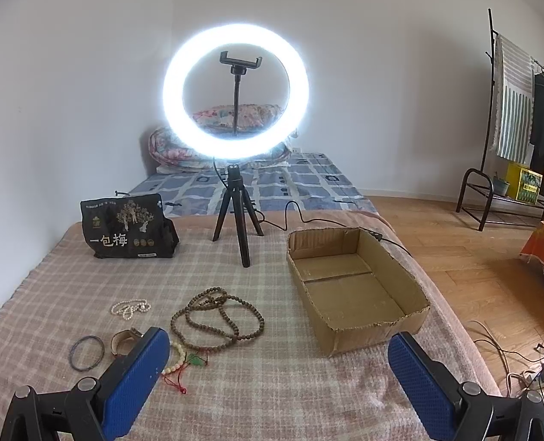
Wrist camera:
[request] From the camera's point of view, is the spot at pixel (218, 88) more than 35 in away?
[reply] Yes.
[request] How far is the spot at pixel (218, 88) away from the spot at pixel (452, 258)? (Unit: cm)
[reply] 169 cm.
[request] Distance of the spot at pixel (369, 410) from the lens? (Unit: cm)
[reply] 24 cm.
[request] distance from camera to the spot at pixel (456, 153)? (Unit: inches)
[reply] 67 in.
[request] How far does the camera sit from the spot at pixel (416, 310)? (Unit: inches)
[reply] 14 in.
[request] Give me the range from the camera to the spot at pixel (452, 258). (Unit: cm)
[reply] 111 cm.
